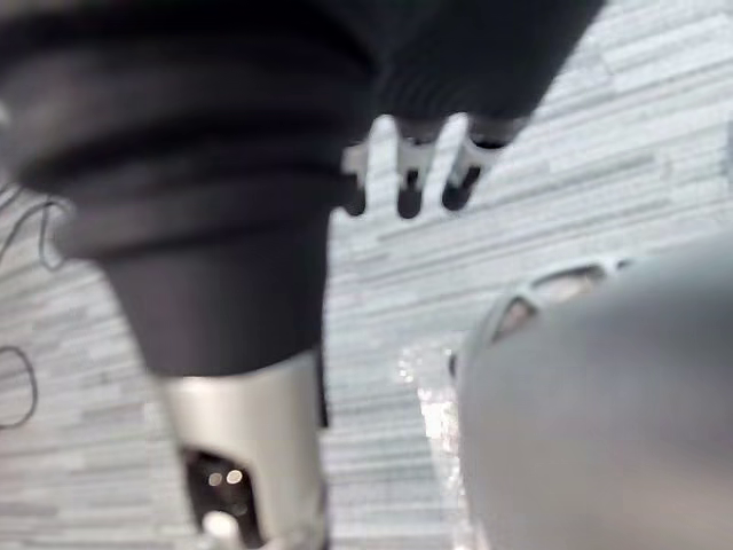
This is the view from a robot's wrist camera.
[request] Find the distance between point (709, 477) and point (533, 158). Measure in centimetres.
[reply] 53.8 cm
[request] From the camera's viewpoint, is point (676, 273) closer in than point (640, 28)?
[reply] yes
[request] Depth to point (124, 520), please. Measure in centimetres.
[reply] 65.0 cm
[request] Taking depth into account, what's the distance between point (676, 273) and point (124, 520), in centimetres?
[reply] 89.0 cm
